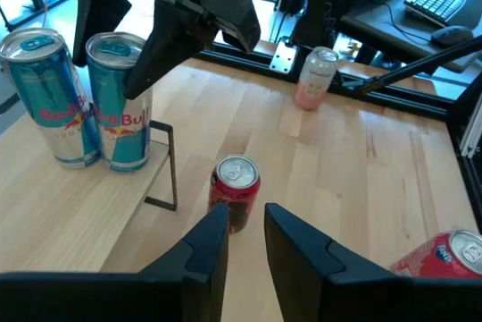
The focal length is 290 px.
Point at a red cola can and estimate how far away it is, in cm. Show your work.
Position in the image: (235, 180)
Edges: (211, 184), (254, 200)
Apparent size = √((254 - 211)² + (200 - 184)²) = 46 px
Actual size ≈ 5.9 cm
Depth = focal length × actual size / apparent size = 290 × 5.9 / 46 = 37.2 cm
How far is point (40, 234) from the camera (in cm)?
27.0
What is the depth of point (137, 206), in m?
0.300
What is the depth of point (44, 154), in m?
0.330
